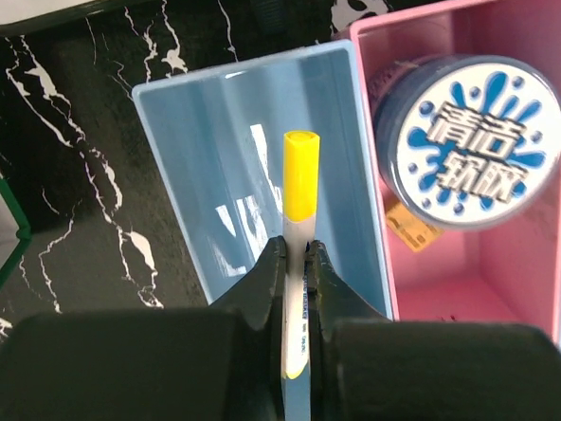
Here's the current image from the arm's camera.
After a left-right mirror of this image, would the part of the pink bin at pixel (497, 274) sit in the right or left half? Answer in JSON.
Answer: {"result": "left"}
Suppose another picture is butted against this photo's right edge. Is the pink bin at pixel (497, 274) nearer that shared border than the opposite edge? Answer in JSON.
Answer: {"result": "yes"}
